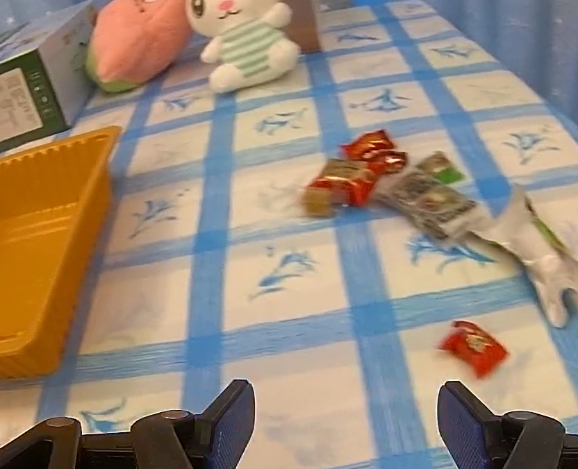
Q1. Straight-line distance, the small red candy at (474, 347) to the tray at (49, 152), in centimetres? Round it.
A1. ~44 cm

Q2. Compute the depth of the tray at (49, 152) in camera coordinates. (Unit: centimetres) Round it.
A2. Estimated at 49 cm.

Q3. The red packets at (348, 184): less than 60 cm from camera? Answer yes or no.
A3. Yes

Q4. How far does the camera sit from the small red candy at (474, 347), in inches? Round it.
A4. About 11 in from the camera.

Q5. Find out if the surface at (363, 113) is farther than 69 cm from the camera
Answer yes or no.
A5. No

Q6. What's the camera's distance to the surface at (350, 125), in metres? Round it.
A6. The camera is 0.51 m from the surface at (350, 125).

